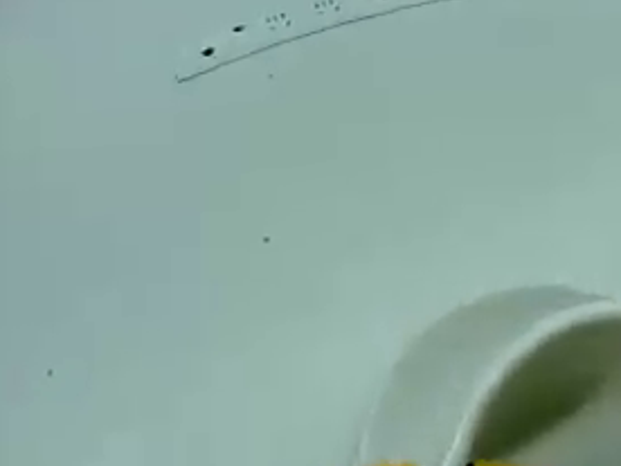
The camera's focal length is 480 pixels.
Seen from the camera, which is farther off, the spot at pixel 543,142 or the spot at pixel 617,368? -> spot at pixel 543,142
Measure the straight-line distance from the spot at pixel 597,77 to the spot at pixel 617,368. I need it in mm. -> 262
How far apart, point to point, are the spot at pixel 61,181 and the spot at pixel 151,127? I need it in mm. -> 78
